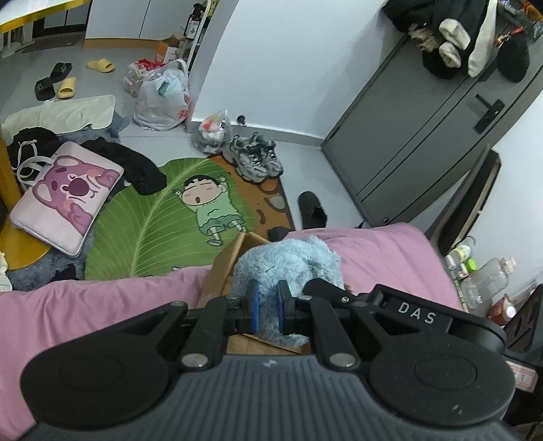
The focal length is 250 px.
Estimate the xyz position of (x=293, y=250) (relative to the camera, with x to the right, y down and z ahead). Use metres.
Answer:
(0.016, 0.016, 0.169)

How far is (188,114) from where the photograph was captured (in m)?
1.096

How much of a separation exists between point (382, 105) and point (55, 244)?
159.4cm

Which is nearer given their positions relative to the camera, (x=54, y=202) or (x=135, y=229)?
(x=54, y=202)

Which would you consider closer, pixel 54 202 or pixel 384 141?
pixel 54 202

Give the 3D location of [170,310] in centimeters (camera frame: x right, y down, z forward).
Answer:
(-3.8, 3.3, 8.8)

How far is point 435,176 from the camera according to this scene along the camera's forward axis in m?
1.014

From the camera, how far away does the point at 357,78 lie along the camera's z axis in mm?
1194

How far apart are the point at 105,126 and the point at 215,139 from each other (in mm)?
533

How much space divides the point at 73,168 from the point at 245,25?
83.6 cm

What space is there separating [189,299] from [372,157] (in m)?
1.330

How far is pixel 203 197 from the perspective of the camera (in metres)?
0.961

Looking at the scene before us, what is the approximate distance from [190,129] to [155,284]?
102.2 cm

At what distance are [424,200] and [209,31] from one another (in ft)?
4.245

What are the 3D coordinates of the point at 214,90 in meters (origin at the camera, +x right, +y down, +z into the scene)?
(-0.245, -0.612, 1.011)

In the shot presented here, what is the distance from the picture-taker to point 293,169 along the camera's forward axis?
135.0 centimetres

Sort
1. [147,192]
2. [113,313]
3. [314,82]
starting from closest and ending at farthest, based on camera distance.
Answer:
[113,313]
[147,192]
[314,82]

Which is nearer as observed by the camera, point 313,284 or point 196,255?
point 313,284

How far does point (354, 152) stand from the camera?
4.664ft

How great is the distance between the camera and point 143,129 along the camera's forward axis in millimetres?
1022

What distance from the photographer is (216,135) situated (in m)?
1.041

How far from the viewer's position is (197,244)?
836 millimetres

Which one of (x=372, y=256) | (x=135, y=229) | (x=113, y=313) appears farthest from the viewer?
(x=135, y=229)
